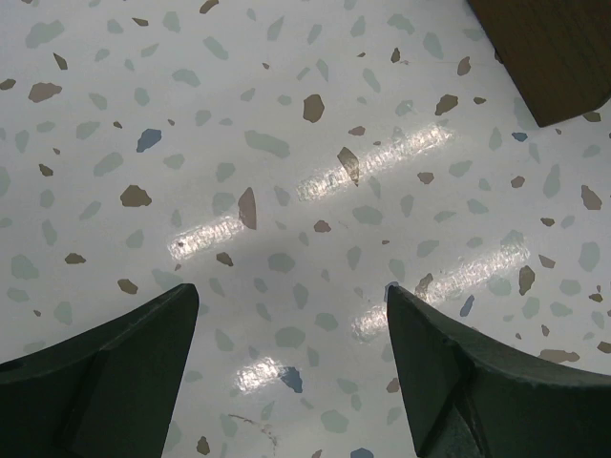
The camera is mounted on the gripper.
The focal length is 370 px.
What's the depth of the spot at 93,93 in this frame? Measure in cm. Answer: Approx. 23.9 cm
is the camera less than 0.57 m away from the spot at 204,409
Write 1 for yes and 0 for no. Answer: 1
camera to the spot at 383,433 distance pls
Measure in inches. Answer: Approx. 10.0 in
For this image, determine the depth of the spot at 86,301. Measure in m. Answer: Approx. 0.240 m
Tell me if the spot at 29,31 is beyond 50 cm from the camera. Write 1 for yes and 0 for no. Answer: 0
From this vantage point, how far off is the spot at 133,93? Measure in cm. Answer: Approx. 24.0 cm
